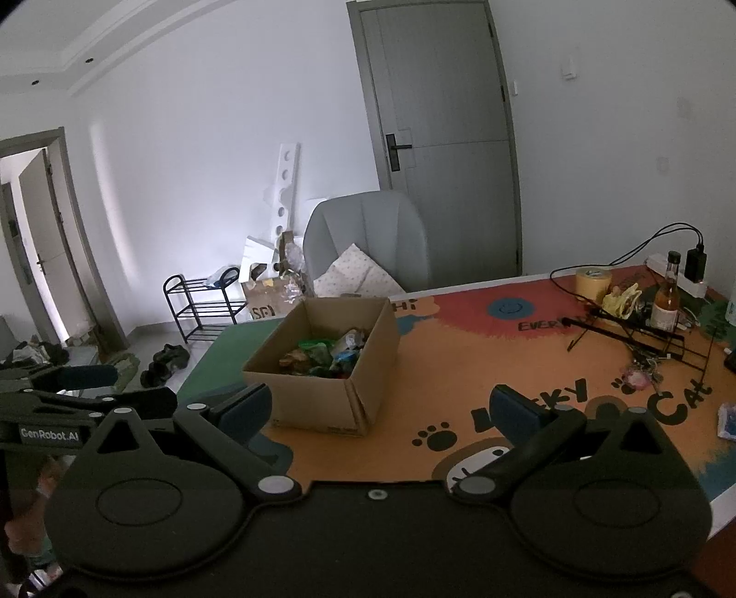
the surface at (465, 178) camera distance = 7 feet
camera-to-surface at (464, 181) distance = 7 feet
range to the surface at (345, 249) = 4 feet
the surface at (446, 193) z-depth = 7 feet
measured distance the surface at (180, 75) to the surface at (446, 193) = 7 feet
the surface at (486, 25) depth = 5 feet
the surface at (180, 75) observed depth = 6 feet
